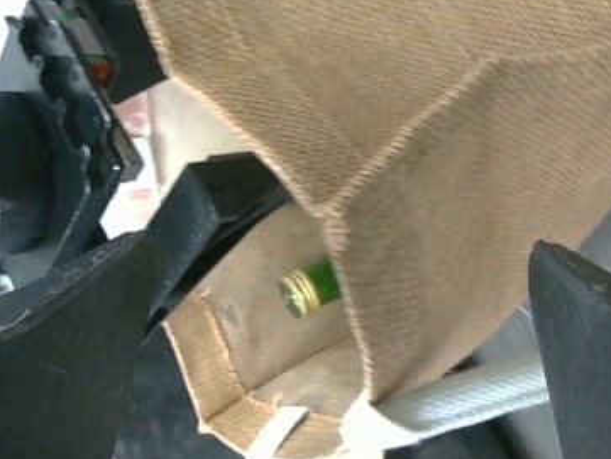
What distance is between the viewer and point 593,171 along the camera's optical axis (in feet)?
0.785

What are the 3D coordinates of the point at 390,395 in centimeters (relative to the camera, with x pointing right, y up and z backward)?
(2.7, -5.2, -21.2)

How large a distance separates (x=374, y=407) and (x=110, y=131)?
11.8cm

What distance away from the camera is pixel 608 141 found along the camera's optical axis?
229 millimetres

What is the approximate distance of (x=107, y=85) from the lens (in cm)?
22.7

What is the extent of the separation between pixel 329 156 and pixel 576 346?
0.285 feet

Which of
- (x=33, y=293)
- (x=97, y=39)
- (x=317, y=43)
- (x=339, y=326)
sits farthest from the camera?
(x=339, y=326)

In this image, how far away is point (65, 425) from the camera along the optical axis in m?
0.109

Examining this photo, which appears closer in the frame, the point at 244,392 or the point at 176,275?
the point at 176,275

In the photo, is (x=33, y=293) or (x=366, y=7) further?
(x=366, y=7)

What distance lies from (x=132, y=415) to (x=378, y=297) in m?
0.470

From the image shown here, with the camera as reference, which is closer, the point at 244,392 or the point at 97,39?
the point at 97,39

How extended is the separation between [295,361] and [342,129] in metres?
0.267

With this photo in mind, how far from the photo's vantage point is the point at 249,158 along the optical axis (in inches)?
8.94

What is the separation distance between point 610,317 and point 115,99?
235 millimetres

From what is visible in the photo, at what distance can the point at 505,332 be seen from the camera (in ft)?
1.845

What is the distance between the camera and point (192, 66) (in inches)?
7.58

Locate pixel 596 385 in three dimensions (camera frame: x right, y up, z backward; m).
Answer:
(0.048, -0.026, -0.109)

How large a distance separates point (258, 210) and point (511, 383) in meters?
0.104

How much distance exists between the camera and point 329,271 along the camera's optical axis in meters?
0.417

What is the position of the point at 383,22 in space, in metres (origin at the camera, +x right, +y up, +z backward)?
(0.025, 0.066, -0.208)

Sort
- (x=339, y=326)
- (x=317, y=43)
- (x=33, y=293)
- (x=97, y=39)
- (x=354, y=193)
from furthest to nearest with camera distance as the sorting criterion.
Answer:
(x=339, y=326) → (x=97, y=39) → (x=317, y=43) → (x=354, y=193) → (x=33, y=293)

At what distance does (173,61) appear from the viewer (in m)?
0.193
